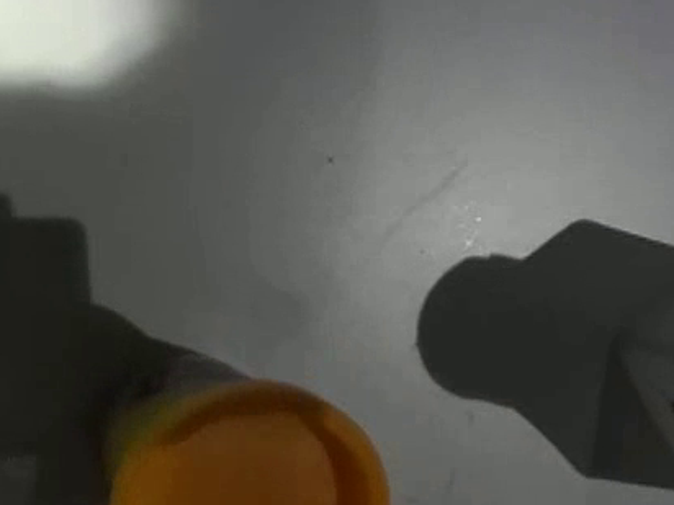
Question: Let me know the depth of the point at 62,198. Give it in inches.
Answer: Around 9.8 inches.

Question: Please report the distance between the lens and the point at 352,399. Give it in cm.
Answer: 27.9 centimetres.

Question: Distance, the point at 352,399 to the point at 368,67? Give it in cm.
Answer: About 7.5 centimetres apart.

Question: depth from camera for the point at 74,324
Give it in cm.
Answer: Close to 25.4 centimetres.

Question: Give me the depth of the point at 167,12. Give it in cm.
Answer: Roughly 24.9 centimetres.

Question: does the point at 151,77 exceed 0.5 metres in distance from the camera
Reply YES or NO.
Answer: NO

